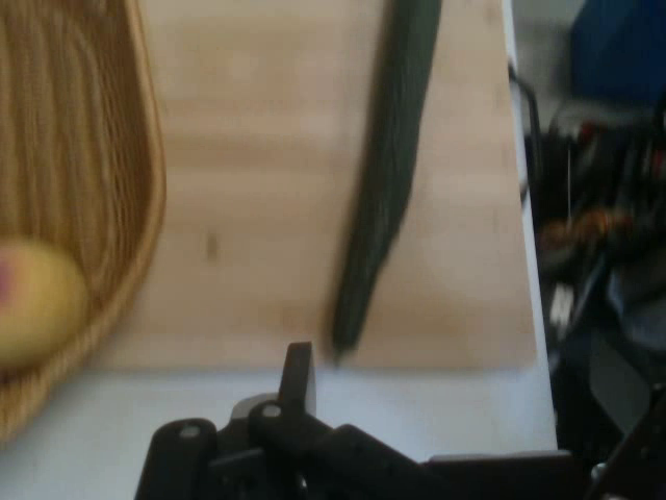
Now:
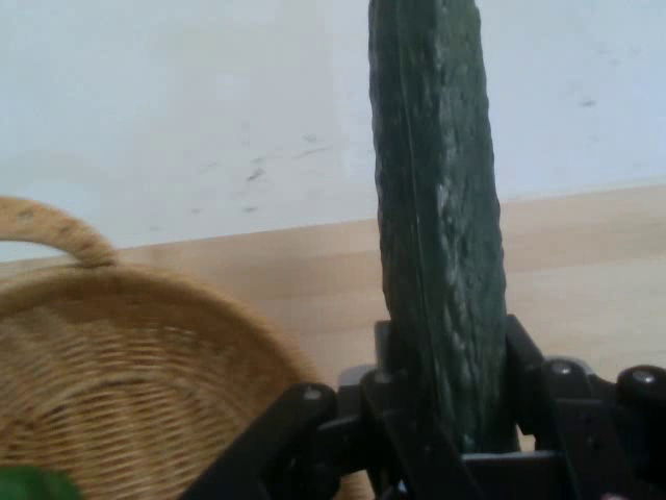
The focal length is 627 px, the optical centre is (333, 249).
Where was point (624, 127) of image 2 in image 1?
out of view
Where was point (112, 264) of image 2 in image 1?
out of view
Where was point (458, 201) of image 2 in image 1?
out of view
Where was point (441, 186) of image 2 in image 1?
out of view
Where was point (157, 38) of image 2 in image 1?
out of view
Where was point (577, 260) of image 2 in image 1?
out of view
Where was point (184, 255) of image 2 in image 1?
out of view
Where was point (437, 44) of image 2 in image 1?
out of view
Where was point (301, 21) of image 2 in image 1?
out of view
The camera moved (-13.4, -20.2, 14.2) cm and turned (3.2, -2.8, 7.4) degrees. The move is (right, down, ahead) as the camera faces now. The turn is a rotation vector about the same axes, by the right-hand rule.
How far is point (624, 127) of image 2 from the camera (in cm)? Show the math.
Same point in image 1: out of view, so can't triangulate
Depth ≈ 43.2 cm
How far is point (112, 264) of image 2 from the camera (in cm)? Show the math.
Same point in image 1: out of view, so can't triangulate
Depth ≈ 31.5 cm
